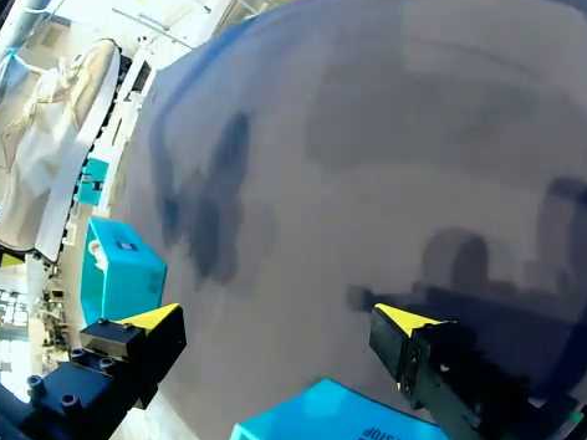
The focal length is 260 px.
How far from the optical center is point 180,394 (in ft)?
1.434

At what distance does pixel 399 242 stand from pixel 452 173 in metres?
0.091

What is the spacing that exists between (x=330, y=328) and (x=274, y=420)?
5.06 inches

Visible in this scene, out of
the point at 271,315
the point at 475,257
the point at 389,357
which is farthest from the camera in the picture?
the point at 271,315

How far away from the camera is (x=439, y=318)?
215 mm

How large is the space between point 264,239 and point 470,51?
380 mm

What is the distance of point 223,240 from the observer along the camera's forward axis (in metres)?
0.419

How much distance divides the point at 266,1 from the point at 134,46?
2949mm

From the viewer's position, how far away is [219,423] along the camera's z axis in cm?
35.9

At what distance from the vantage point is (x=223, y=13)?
2386 millimetres

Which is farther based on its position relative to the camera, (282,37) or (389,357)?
(282,37)

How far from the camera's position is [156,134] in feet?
2.349

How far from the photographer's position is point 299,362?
29.7 cm

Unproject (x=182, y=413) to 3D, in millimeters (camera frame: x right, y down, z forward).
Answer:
(-238, 436, 429)

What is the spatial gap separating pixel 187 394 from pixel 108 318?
0.229 m

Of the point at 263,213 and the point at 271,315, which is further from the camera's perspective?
the point at 263,213

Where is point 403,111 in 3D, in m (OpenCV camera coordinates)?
(0.131, -0.125, 0.270)

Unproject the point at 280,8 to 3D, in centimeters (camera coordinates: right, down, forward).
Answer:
(-2.2, -48.4, 45.6)

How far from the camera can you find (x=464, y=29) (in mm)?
220

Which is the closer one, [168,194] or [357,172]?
[357,172]

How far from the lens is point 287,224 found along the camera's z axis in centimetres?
34.6

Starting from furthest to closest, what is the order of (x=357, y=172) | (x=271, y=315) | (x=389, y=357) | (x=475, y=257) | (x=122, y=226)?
(x=122, y=226) > (x=271, y=315) > (x=357, y=172) > (x=475, y=257) > (x=389, y=357)

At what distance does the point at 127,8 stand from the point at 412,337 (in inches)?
178.11
